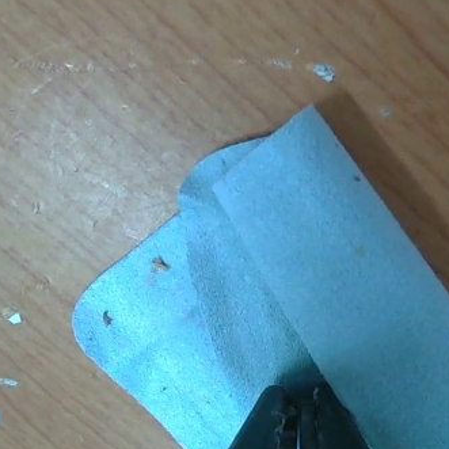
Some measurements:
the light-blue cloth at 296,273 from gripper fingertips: 3 centimeters
